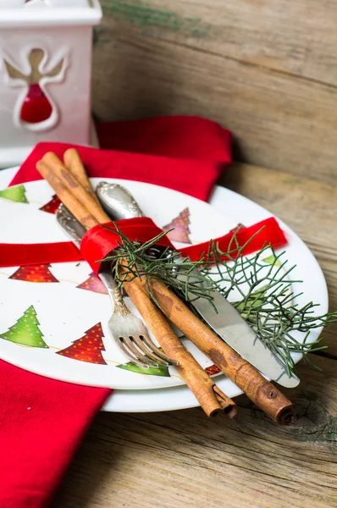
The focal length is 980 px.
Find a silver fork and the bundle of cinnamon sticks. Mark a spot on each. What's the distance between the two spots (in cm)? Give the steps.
Silver fork: pixel (120, 314), depth ~ 61.1 cm
Bundle of cinnamon sticks: pixel (171, 308), depth ~ 60.2 cm
Offset across the image ~ 3.2 cm
Depth offset = 61.1 - 60.2 = 0.9 cm
Total distance = sqrt(offset across the image**2 + depth offset**2) = sqrt(3.2**2 + 0.9**2) = 3.3 cm
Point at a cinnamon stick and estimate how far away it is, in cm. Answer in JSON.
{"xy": [220, 352], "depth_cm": 57.9}
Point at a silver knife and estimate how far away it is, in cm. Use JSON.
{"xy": [202, 306], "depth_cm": 60.6}
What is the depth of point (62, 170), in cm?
72.3
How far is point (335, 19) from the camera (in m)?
0.802
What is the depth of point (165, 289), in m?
0.613
